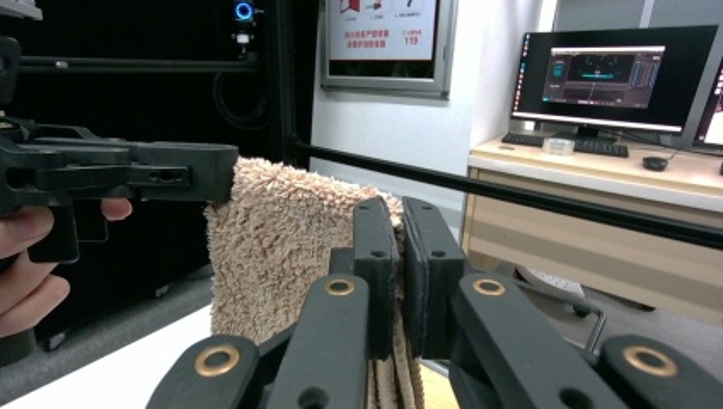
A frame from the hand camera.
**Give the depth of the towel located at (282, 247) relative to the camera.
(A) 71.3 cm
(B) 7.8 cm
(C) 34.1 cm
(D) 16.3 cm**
D

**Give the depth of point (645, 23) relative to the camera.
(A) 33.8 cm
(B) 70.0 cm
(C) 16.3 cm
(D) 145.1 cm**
D

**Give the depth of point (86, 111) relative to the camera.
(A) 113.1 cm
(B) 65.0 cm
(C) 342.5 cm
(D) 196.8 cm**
A

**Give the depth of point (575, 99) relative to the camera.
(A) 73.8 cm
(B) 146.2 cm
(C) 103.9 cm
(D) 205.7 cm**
B

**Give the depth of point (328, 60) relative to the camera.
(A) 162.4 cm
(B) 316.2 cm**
A

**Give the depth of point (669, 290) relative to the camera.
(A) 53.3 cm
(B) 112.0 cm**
B

